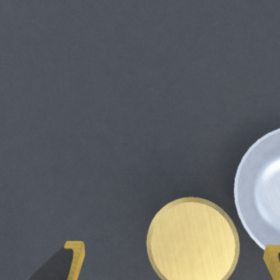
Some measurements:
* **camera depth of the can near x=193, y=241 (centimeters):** 24.4
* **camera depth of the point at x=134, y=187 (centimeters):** 36.9
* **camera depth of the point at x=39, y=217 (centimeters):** 37.9
